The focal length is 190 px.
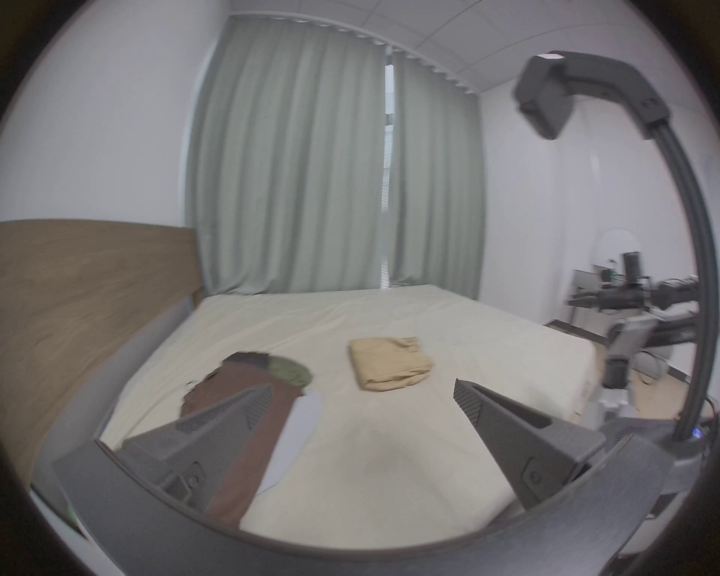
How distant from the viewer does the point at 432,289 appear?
175.2 centimetres

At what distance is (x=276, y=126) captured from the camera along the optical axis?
1078mm

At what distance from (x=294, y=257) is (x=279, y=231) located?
0.712 ft

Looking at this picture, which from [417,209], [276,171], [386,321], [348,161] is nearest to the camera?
[386,321]

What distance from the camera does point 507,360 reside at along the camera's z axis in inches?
23.77

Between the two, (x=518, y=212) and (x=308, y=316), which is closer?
(x=308, y=316)

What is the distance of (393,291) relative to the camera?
5.294ft

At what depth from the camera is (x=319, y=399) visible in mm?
437

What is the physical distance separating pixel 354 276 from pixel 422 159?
4.060 feet

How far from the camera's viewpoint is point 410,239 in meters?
1.693

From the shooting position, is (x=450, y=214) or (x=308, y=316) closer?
(x=308, y=316)

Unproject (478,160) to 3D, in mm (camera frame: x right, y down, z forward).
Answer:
(1387, -1495, 1797)

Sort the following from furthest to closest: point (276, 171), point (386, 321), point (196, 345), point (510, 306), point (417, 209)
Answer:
point (510, 306), point (417, 209), point (276, 171), point (386, 321), point (196, 345)

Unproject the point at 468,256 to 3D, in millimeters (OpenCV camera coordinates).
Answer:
(1231, -359, 2019)

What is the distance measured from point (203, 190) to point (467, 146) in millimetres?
2534

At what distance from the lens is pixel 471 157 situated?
1.752m

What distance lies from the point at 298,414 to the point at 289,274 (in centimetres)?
116.5

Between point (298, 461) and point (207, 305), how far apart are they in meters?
1.095

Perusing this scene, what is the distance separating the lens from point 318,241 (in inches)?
56.37

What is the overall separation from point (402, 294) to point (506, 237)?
147.7 centimetres

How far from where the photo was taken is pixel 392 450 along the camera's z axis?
31.8 cm

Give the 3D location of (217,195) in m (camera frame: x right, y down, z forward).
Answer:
(-0.948, -0.615, 1.041)

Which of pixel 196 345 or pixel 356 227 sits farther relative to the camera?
pixel 356 227
